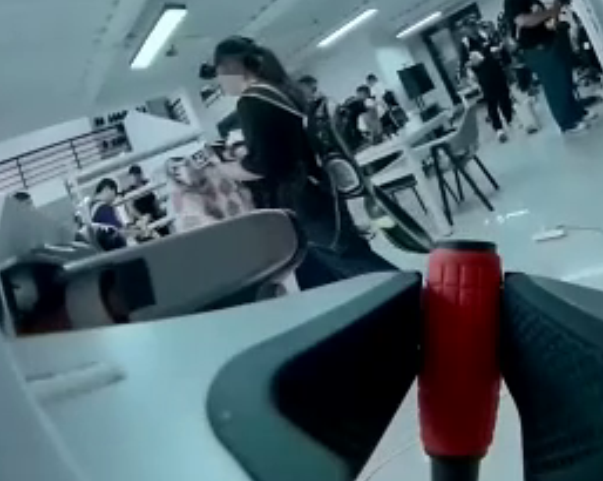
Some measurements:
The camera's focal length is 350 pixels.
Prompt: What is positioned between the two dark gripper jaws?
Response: A red, ridged cylindrical object is positioned between the two dark gripper jaws.

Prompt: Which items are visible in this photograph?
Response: The photograph shows a red cylindrical object, dark gripper jaws, several people, tables, chairs, a railing and ceiling lights.

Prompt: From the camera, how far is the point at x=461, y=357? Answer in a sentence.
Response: Looking through the camera, the point at x=461, y=357 is about 10 cm away.

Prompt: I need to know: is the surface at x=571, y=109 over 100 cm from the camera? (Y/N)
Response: Y

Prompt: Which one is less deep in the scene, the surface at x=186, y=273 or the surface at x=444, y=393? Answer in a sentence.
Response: Between the surface at x=186, y=273 and the surface at x=444, y=393, the one closer to the camera is the surface at x=444, y=393.

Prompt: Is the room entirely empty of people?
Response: No, several people are present in the room.

